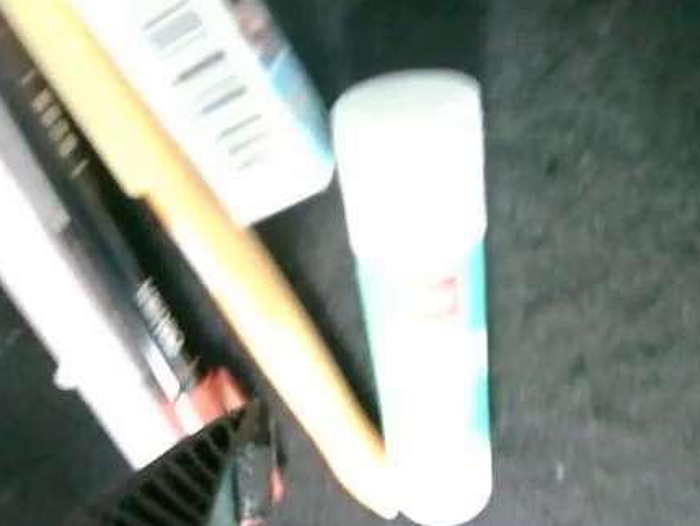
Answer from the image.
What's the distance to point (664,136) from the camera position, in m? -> About 0.127 metres.
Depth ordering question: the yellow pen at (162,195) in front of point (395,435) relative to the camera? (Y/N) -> Y.
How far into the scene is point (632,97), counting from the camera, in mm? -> About 124 millimetres.
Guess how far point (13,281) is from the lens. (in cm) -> About 13.9 centimetres.
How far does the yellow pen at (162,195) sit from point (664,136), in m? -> About 0.085 metres.
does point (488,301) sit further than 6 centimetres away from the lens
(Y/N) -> Y.
